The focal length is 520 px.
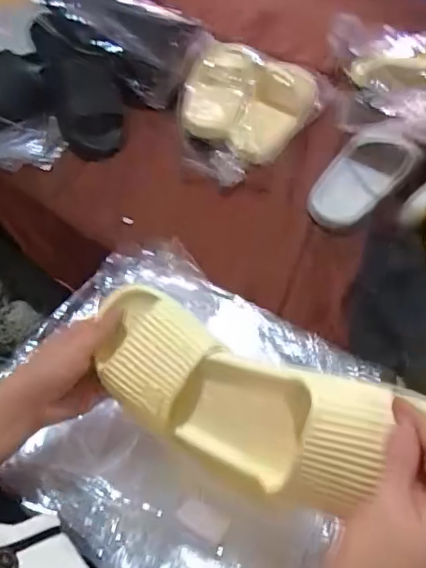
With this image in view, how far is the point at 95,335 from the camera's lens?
48.1 cm

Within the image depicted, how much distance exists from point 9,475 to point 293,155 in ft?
2.08

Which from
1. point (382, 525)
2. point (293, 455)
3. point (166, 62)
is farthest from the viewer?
point (166, 62)

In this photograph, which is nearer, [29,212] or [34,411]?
[34,411]

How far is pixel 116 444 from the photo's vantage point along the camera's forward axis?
539mm

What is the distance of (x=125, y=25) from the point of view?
0.90m

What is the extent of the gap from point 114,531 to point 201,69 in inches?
29.75

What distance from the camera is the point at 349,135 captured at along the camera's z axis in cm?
87.2

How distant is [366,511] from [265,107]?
76.5 cm

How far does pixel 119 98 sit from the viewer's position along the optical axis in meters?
0.89

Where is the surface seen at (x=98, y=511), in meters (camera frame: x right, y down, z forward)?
(-0.111, 0.221, 0.505)

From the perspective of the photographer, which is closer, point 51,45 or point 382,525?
point 382,525

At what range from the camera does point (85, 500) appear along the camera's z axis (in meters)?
0.51

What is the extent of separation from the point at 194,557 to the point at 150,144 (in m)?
0.63

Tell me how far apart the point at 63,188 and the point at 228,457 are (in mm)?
563

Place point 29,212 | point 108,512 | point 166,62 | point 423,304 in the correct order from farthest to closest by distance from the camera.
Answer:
point 166,62 > point 29,212 > point 423,304 > point 108,512

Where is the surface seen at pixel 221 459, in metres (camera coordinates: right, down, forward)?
(0.007, 0.143, 0.421)

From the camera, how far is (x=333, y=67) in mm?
1004

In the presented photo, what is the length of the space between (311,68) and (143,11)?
33.7cm

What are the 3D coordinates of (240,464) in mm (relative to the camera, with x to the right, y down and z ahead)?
(22, 144, 413)

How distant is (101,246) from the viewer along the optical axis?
798 mm

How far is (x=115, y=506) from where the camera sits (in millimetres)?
507

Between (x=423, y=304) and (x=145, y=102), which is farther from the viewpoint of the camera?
(x=145, y=102)
